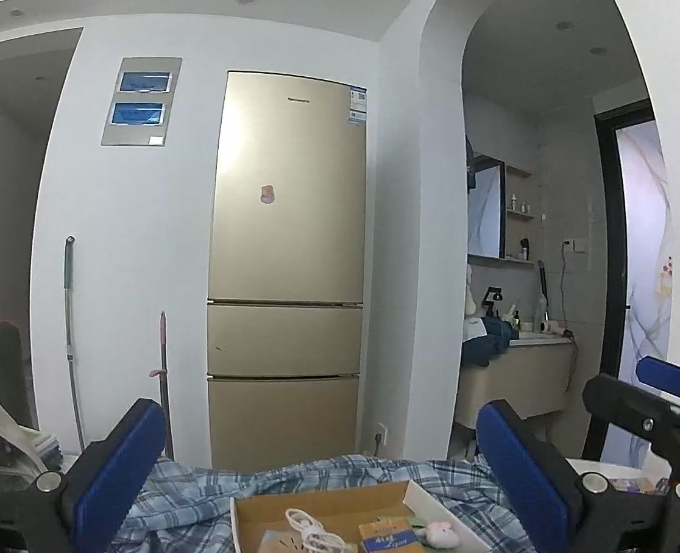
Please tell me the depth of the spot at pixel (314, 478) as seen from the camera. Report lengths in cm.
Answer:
47 cm.
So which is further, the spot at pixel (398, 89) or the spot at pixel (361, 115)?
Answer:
The spot at pixel (398, 89).
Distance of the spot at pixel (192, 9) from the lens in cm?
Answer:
153 cm.
